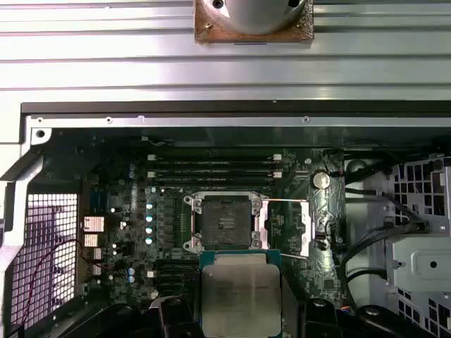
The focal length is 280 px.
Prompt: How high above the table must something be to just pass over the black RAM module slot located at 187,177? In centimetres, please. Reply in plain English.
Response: Its top is 1.8 cm up.

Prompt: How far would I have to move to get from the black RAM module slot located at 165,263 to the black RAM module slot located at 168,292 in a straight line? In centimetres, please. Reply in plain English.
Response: ~3.4 cm

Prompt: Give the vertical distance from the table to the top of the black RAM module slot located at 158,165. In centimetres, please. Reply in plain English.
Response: It reaches 2.6 cm.

